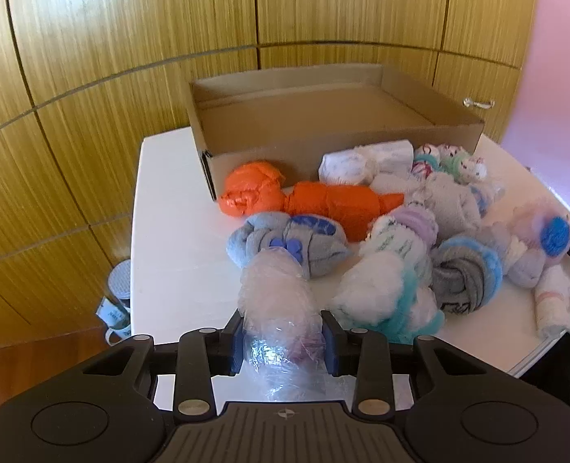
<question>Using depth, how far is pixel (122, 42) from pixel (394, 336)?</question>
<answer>43.5 cm</answer>
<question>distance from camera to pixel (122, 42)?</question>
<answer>30.3 cm</answer>
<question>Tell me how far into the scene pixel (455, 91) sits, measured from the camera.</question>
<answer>52.4 cm</answer>
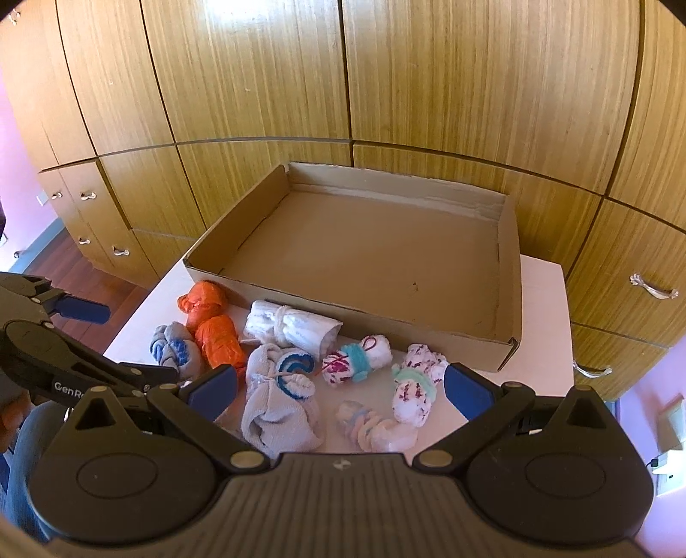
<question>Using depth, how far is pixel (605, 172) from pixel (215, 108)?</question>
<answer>54.5 cm</answer>
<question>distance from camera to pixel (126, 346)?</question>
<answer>28.6 cm</answer>
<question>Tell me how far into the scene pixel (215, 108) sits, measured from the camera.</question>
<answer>39.8 cm</answer>
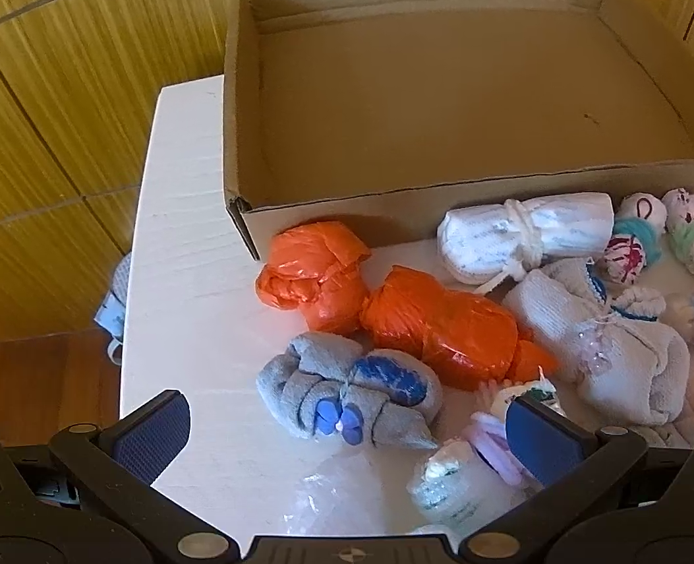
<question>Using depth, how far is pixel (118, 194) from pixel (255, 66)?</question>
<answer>27.4 cm</answer>
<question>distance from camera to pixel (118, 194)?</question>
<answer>50.7 cm</answer>
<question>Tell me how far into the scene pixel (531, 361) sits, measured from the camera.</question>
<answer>18.2 cm</answer>
